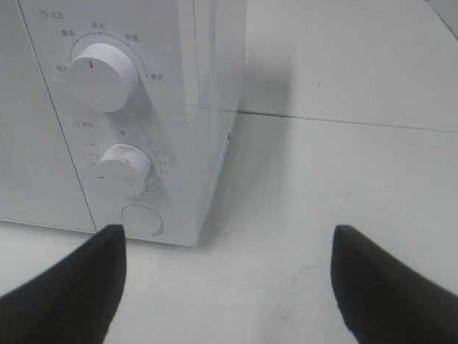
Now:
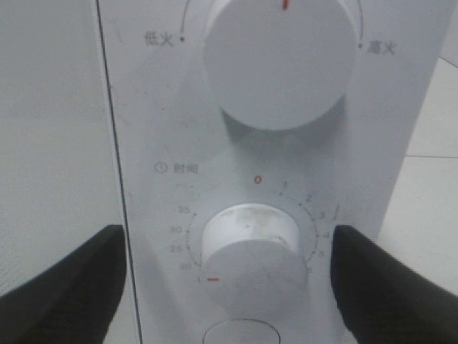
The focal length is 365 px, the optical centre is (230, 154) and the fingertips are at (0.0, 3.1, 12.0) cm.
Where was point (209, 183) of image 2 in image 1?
[100, 132]
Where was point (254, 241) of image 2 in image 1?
[113, 160]
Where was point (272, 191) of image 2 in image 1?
[131, 139]
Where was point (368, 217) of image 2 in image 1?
[181, 154]
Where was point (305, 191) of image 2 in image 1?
[146, 139]
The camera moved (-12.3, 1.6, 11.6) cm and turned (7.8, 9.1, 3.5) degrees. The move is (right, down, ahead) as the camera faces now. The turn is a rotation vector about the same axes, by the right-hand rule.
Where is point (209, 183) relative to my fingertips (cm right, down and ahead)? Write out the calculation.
Match in image 1: (100, 132)
Lens distortion: small
Without the rotation = (100, 132) rotated by (-7.8, -9.1, -3.5) degrees = (30, 193)
Disparity in x = 30 − 209 = -179 px
Pixels from centre = 30 − 230 = -200 px
Depth = (focal length × move right − pixels from centre × move ahead) ÷ disparity = (365 × (-12.3) − (-200) × 11.6) ÷ (-179) = (-4489.5 − (-2320)) ÷ (-179) = -2169.5 ÷ (-179) = 12.1 cm
Right of the camera = (x − centre x) × depth ÷ focal length = (209 − 230) × 12.1 ÷ 365 = -0.7 cm
Down from the camera = (y − centre y) × depth ÷ focal length = (183 − 154) × 12.1 ÷ 365 = 1.0 cm
From the fingertips = (right, down, depth) − fingertips = (-0.7, 1.0, 12.1) − (0.0, 3.1, 12.0) = (-0.7, -2.1, 0.1) cm
Is that point where the fingertips would close? no
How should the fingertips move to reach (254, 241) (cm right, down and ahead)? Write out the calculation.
Match in image 1: (113, 160)
Lens distortion: small
Without the rotation = (113, 160) rotated by (-7.8, -9.1, -3.5) degrees = (45, 222)
Disparity in x = 45 − 254 = -209 px
Pixels from centre = 45 − 230 = -185 px
Depth = (focal length × move right − pixels from centre × move ahead) ÷ disparity = (365 × (-12.3) − (-185) × 11.6) ÷ (-209) = (-4489.5 − (-2146)) ÷ (-209) = -2343.5 ÷ (-209) = 11.2 cm
Right of the camera = (x − centre x) × depth ÷ focal length = (254 − 230) × 11.2 ÷ 365 = 0.7 cm
Down from the camera = (y − centre y) × depth ÷ focal length = (241 − 154) × 11.2 ÷ 365 = 2.7 cm
From the fingertips = (right, down, depth) − fingertips = (0.7, 2.7, 11.2) − (0.0, 3.1, 12.0) = (0.7, -0.4, -0.8) cm
Is that point where the fingertips would close? yes
